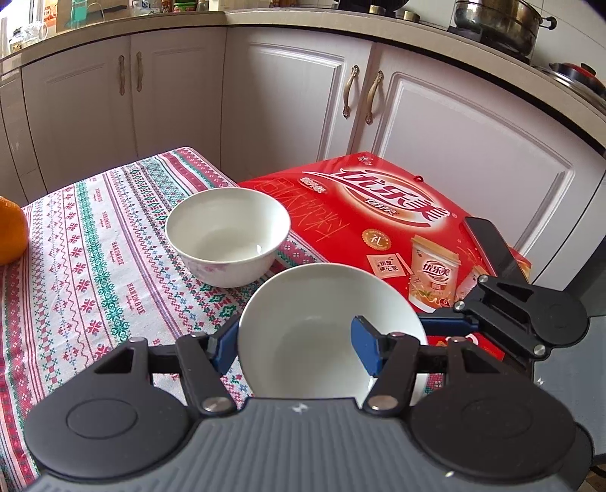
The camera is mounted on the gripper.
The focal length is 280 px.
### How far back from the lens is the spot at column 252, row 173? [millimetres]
The camera is 1083 millimetres from the spot at column 252, row 173.

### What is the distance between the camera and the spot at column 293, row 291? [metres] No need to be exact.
Somewhere near 0.17 metres.

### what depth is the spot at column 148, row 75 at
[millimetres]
Roughly 717 millimetres from the viewpoint.

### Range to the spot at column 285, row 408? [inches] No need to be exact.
It's about 2 inches away.

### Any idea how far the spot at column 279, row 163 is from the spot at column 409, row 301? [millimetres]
Around 764 millimetres, point to point.

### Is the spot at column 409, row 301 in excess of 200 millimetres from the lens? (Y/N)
Y.

